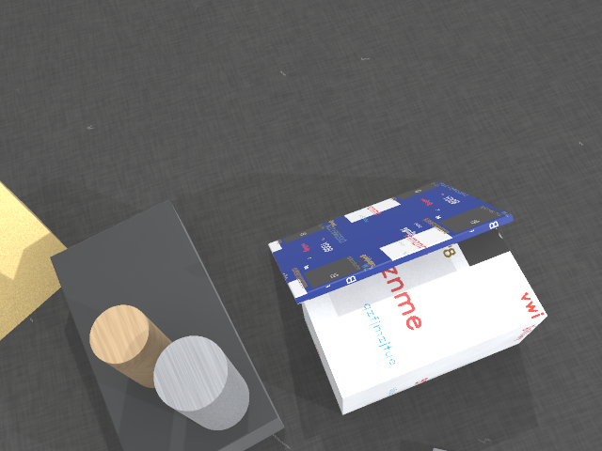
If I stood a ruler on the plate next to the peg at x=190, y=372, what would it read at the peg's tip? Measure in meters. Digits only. 0.06
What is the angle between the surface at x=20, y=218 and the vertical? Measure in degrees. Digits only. 30
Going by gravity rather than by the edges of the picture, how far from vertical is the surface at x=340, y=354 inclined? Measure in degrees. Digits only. 90
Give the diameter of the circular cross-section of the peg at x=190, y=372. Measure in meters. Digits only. 0.03
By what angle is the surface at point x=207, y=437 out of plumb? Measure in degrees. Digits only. 90
